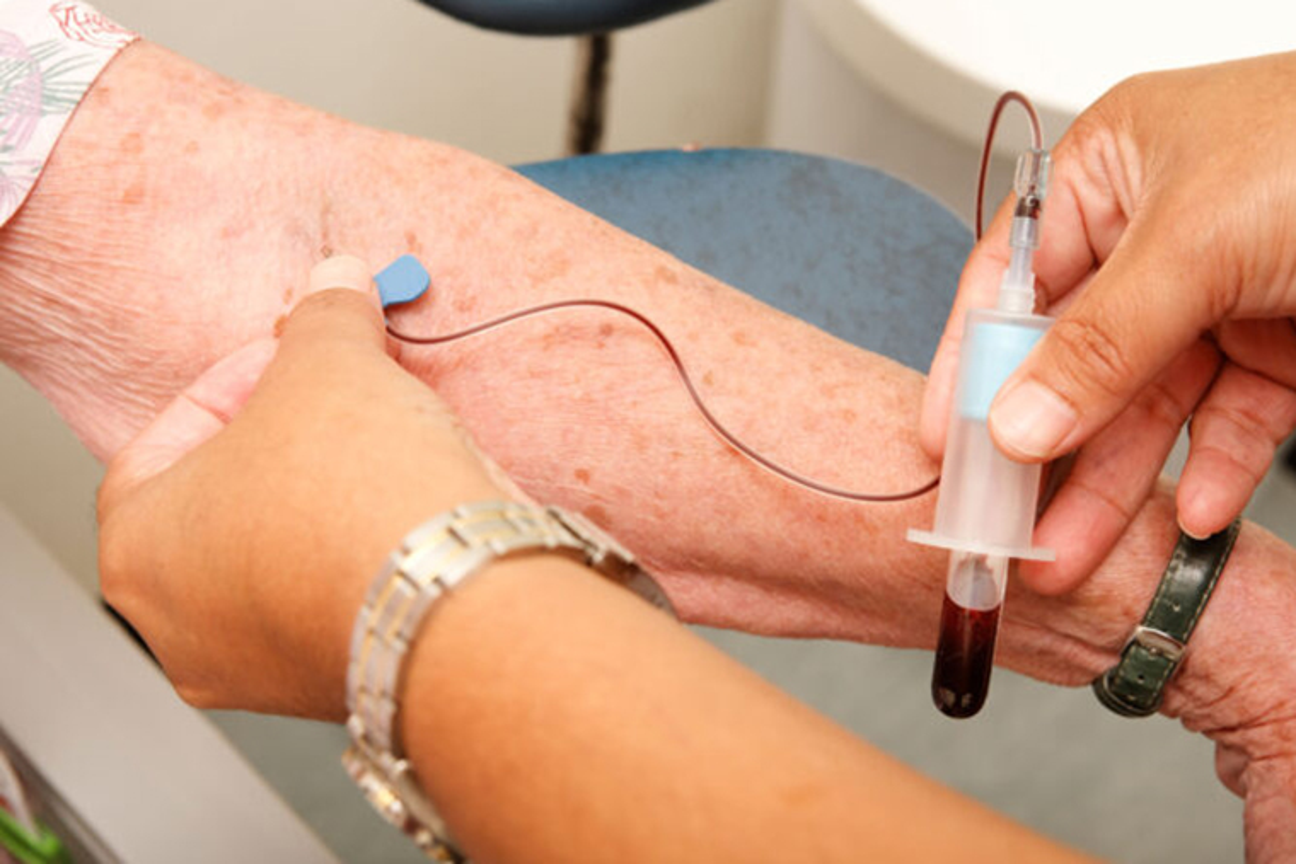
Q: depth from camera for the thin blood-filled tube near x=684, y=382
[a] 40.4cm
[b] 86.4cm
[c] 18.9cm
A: a
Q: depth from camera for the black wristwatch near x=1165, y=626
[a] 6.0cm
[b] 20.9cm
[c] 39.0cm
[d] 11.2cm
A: c
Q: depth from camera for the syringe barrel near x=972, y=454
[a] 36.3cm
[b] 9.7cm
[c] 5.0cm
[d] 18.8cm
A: a
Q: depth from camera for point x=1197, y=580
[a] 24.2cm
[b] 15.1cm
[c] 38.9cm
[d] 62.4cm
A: c
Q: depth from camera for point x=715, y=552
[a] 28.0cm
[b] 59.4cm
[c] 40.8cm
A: c
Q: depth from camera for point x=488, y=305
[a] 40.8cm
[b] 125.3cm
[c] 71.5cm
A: a
